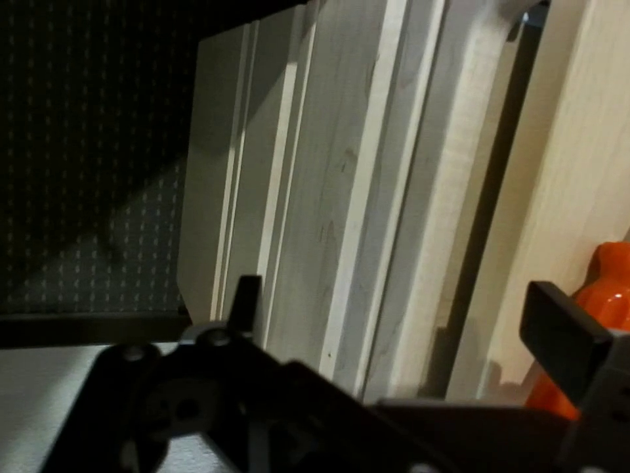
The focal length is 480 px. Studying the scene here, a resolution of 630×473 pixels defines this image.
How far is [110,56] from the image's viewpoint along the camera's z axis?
0.79 metres

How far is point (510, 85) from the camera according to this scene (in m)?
0.21

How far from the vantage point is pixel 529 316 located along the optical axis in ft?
0.52

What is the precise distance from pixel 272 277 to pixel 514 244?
25.7 cm

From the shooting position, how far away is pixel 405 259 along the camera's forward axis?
0.23m

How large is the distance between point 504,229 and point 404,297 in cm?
5.7

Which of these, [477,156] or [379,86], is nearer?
[477,156]

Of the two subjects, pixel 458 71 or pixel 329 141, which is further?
pixel 329 141

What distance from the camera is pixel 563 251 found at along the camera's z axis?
20.5 centimetres

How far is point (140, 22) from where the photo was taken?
79.6 centimetres

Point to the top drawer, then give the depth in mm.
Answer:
(437,217), 220 mm

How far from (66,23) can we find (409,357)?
0.79 metres

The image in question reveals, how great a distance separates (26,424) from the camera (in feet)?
1.96

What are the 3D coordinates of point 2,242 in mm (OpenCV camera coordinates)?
(-528, 9, 808)

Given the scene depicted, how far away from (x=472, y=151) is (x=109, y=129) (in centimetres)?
75.6

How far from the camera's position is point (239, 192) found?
1.737 feet

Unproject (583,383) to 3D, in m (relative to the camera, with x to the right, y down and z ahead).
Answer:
(0.071, 0.039, 0.128)

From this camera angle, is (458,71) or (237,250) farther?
(237,250)
